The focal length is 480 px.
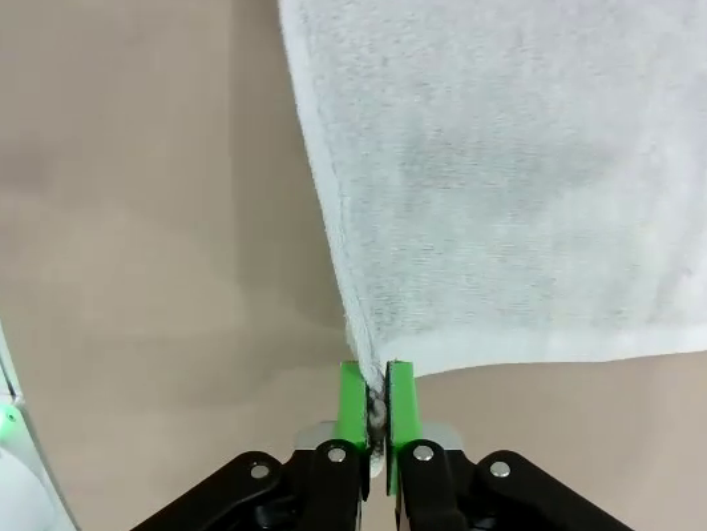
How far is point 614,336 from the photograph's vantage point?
0.660 feet

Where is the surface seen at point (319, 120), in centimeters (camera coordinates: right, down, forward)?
(-1.1, -4.6, 14.7)

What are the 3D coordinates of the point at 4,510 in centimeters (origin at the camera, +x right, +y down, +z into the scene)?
(-33.4, 23.0, 32.6)

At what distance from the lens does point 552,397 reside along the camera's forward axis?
0.216 meters

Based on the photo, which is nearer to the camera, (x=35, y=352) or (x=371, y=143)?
(x=371, y=143)

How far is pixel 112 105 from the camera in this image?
152 millimetres

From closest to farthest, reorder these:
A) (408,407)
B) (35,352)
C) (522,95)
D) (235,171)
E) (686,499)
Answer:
1. (408,407)
2. (522,95)
3. (235,171)
4. (35,352)
5. (686,499)

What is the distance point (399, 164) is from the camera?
15.3 cm

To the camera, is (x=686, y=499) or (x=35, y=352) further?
(x=686, y=499)

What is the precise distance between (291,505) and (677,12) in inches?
8.62

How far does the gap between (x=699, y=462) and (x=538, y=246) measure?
0.249 metres

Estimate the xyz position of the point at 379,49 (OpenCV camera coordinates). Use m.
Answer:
(0.008, -0.067, 0.139)

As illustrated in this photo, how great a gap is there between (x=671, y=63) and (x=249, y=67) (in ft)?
0.542

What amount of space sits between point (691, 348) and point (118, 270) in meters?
0.282

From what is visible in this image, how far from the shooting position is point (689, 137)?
0.165 metres

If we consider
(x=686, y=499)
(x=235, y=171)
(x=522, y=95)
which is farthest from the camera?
(x=686, y=499)

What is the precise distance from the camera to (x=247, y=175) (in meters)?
0.166

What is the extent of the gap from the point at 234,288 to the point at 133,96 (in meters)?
0.082

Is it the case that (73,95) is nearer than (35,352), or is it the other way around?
(73,95)

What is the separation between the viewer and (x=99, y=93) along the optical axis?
0.150 meters

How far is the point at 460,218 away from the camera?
16.1 centimetres

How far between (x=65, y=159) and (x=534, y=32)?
174 mm

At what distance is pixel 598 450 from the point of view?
0.775 feet
